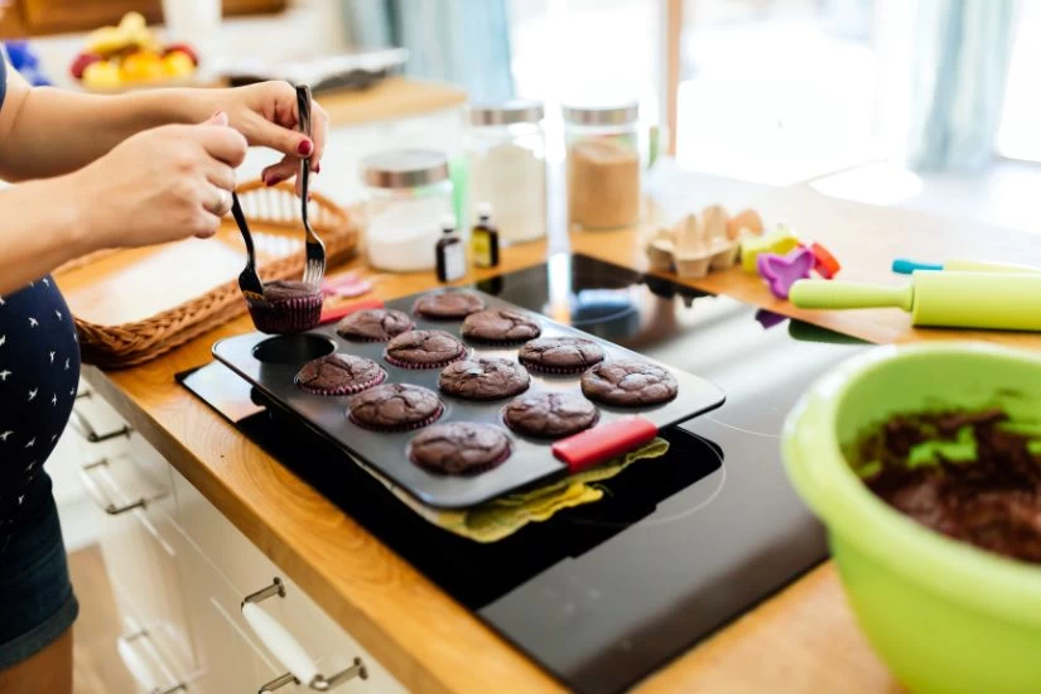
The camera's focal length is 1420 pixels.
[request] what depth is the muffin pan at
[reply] Approximately 1.08 m.
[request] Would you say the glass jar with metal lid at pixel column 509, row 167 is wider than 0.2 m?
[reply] No.
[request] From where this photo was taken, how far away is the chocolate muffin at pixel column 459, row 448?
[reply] Approximately 1.05 m.
